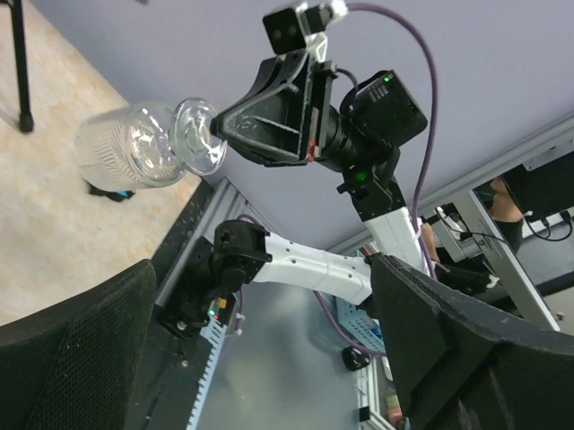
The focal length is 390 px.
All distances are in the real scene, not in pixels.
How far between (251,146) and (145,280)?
195 mm

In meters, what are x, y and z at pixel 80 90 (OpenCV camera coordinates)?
(-0.352, -0.211, 0.637)

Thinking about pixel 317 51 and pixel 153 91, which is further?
pixel 153 91

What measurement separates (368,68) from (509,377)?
28.20 inches

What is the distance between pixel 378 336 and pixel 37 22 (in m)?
0.941

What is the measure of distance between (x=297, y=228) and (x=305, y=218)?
0.118 feet

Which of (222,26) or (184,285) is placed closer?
(184,285)

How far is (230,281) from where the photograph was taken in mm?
534

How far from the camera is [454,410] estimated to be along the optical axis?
8.5cm

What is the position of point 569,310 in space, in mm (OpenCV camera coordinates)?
(2798, 947, 3941)

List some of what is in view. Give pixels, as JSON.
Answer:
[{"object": "held glass", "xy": [142, 148]}]

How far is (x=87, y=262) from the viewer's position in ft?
1.598

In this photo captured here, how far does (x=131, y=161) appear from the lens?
275mm

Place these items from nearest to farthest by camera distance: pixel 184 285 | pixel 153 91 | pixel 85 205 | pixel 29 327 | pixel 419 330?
pixel 29 327
pixel 419 330
pixel 85 205
pixel 184 285
pixel 153 91

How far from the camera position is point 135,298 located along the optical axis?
0.392 ft

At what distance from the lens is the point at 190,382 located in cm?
51.5

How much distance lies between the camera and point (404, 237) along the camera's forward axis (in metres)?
0.482

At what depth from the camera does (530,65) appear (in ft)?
2.221
